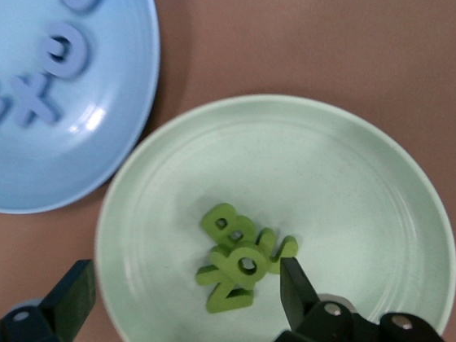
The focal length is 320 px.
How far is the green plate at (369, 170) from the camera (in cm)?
17.4
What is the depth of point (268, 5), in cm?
18.2
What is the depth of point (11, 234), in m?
0.23
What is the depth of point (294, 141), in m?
0.18
